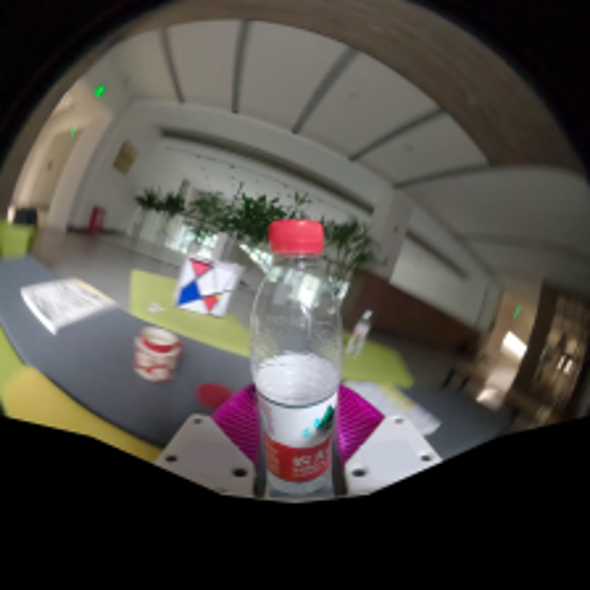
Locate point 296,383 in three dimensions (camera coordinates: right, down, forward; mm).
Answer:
(0, 47, 115)

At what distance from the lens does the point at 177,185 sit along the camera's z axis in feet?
22.493

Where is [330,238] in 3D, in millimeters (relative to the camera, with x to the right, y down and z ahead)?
(642, -1021, 4101)

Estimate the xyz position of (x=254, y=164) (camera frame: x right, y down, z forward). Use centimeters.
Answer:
(-107.7, -339.1, 528.6)

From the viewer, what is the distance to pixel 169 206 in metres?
5.049

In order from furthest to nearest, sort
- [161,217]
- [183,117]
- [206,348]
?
[161,217], [183,117], [206,348]

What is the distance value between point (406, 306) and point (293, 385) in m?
5.760

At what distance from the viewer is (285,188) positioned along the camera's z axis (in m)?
6.808

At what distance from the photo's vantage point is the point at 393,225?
14.438ft

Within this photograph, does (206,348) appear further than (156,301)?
No

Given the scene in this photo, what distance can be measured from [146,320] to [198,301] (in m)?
0.279

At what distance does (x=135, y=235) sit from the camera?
4914mm

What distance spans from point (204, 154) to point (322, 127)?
3891mm

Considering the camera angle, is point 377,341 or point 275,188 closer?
point 377,341

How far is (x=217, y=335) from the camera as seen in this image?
2.513ft

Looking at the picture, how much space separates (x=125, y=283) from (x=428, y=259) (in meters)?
8.717

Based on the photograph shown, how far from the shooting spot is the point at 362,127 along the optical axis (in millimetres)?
2658

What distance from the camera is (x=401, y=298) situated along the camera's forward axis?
5.084 m

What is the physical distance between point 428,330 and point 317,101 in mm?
5964

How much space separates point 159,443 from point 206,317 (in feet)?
2.260

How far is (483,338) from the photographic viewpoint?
657.4 centimetres

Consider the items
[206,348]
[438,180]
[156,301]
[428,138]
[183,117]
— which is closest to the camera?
[206,348]

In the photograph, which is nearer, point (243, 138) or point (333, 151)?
point (333, 151)
